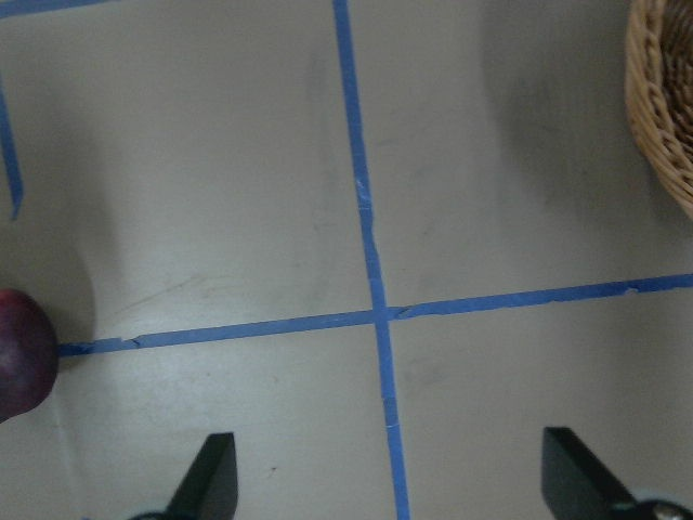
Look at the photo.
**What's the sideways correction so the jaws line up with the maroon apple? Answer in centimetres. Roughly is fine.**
left by 23 cm

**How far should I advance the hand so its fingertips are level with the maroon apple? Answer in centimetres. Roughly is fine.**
~18 cm

